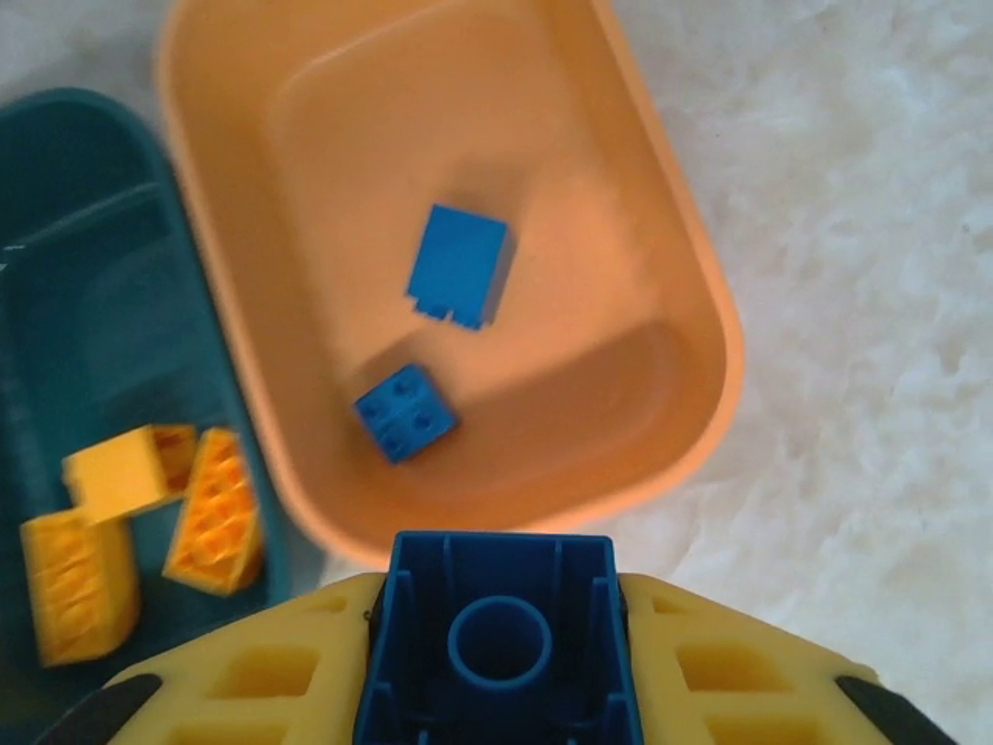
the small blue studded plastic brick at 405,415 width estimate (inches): 1.3
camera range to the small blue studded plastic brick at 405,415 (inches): 9.9
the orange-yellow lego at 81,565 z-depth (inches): 10.6
